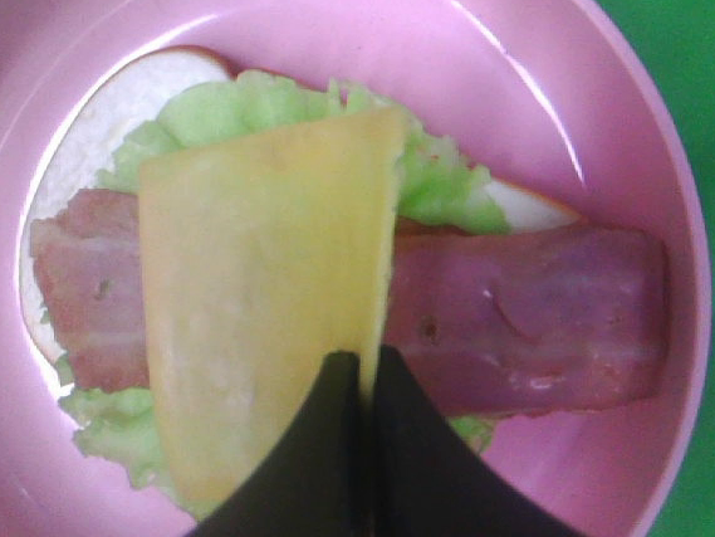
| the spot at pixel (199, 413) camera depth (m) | 0.14 |
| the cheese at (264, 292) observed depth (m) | 0.13 |
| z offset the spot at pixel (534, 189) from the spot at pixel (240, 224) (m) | 0.04 |
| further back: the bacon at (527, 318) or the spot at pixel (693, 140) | spot at pixel (693, 140) |
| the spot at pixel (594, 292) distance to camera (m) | 0.15 |
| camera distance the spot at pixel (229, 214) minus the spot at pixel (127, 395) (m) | -0.03 |
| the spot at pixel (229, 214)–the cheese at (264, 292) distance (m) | 0.02 |
